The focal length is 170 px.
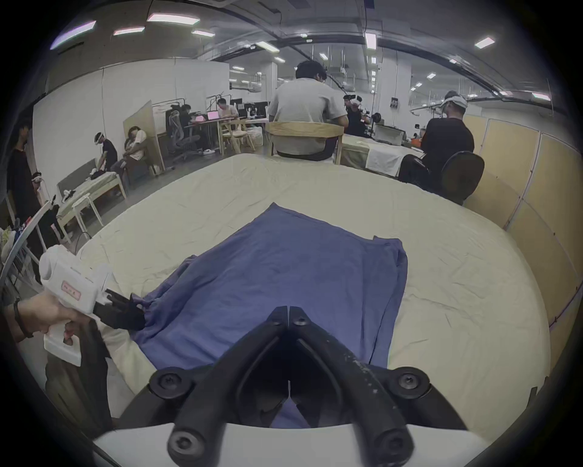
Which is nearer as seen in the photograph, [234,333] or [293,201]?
[234,333]

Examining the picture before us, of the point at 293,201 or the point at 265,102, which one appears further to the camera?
the point at 265,102

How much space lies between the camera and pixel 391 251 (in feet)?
1.17

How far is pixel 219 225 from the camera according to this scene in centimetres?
45.4

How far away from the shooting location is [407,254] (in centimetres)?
37.6

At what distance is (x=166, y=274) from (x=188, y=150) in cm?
376.1

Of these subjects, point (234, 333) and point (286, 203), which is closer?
point (234, 333)

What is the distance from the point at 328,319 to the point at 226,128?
3.55 meters

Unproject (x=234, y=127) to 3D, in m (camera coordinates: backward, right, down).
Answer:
(-2.985, -1.182, -2.177)

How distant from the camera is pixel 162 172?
240.5 centimetres

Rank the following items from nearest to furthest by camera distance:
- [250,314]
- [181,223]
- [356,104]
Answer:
[250,314], [181,223], [356,104]

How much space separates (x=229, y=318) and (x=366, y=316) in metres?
0.24

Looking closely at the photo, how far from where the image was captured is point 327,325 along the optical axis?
253 mm

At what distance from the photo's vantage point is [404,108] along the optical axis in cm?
386.0

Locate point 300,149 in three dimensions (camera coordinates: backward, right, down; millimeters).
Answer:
(-1008, 55, -537)

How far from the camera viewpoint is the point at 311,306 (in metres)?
0.28

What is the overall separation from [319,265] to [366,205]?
0.33 m

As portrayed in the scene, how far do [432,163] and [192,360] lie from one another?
162.6cm

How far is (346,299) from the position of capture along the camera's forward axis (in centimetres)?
29.0

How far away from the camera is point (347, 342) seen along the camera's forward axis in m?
0.23

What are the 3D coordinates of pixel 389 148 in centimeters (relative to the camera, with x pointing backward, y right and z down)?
(-169.9, 118.2, -103.4)

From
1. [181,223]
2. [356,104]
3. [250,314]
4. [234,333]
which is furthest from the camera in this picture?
[356,104]

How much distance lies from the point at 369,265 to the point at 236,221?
0.36 metres
